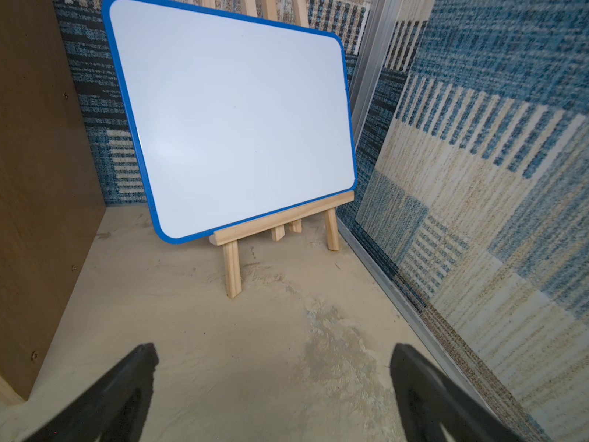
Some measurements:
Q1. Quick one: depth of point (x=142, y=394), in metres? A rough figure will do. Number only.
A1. 0.08

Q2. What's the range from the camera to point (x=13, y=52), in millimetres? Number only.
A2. 179

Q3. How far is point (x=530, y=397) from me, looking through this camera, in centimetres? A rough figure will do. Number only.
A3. 28

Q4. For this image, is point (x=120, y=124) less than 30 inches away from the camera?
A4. Yes.

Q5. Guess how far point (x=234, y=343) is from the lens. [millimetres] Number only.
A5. 261

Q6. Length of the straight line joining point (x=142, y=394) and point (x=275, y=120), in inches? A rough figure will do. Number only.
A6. 11

